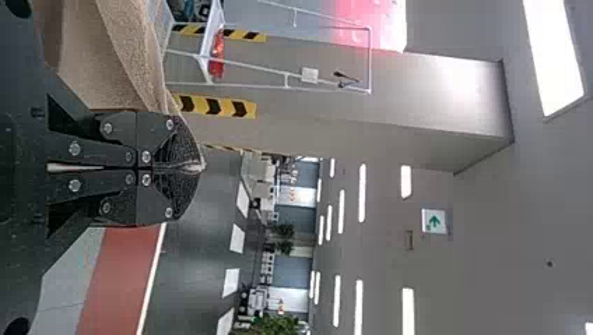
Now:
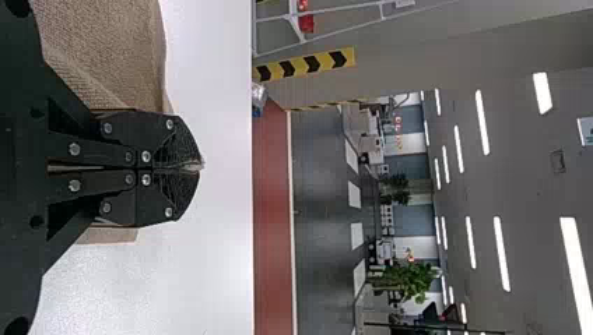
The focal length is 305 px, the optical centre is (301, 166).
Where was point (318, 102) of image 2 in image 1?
[213, 143]
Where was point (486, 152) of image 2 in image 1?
[360, 220]
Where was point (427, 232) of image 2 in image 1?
[302, 285]
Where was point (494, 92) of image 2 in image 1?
[374, 169]
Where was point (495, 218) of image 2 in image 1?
[358, 281]
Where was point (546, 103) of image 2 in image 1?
[407, 189]
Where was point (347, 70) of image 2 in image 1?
[246, 121]
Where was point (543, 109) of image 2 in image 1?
[404, 194]
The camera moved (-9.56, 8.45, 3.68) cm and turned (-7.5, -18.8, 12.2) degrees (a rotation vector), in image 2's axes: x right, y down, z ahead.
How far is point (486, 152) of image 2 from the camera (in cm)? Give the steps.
Match in image 1: (360, 220)
Lens distortion: small
Corrected for the turn = (360, 220) rotated by (7.5, 18.8, -12.2) degrees = (481, 157)
Shift in x = 481 - 486 = -5 px, too small to triangulate
Depth by eye ≈ 568.3 cm
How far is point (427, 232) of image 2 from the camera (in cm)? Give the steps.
Match in image 1: (302, 285)
Lens distortion: small
Corrected for the turn = (302, 285) rotated by (7.5, 18.8, -12.2) degrees = (425, 234)
Shift in x = 425 - 427 = -2 px, too small to triangulate
Depth by eye ≈ 1255.5 cm
